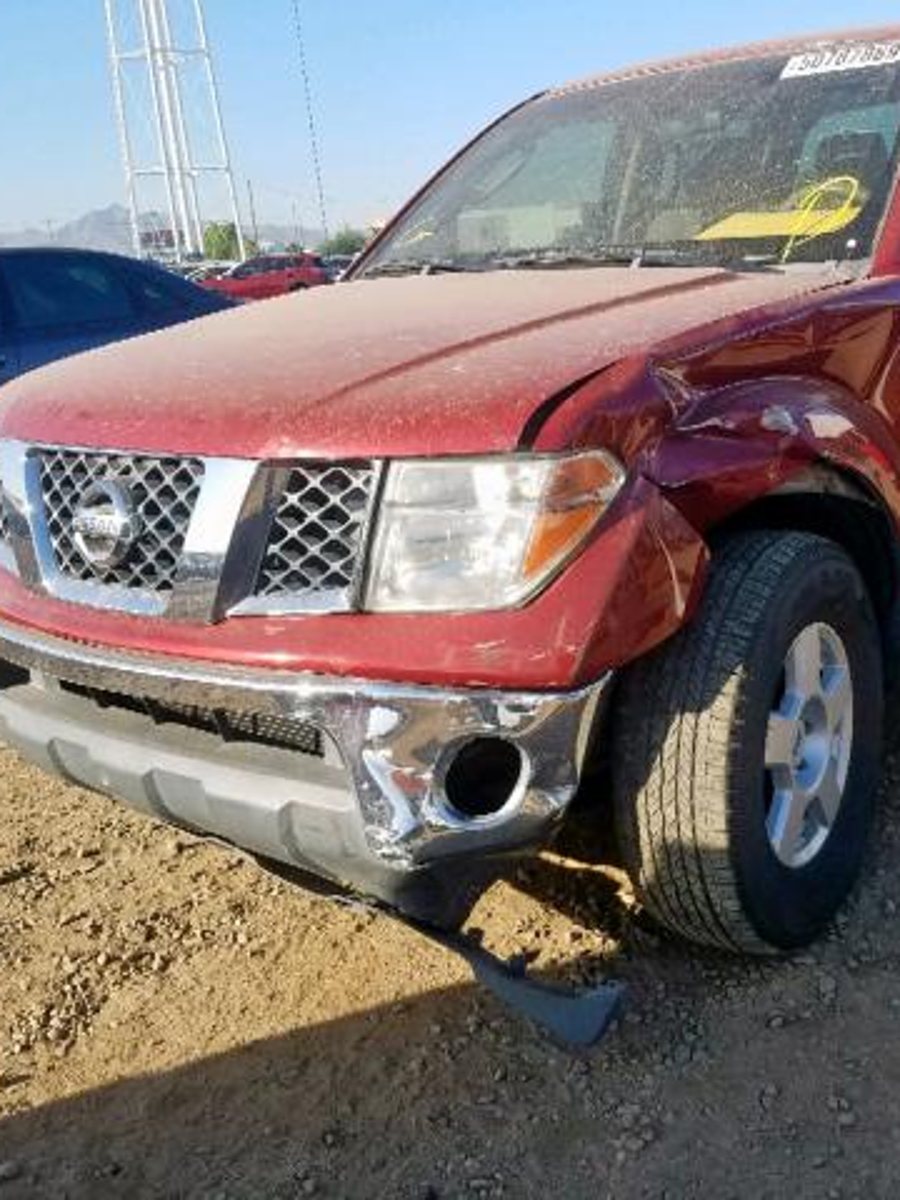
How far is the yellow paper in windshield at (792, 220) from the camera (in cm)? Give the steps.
Endpoints: (699, 240), (860, 183)
Physical size: about 38.8 cm
Apparent size = sqrt((860 - 699)^2 + (240 - 183)^2) = 171 px
Focal length: about 1240 px
Distance from the camera = focal length * physical size / apparent size = 1240 * 38.8 / 171 = 281.4 cm
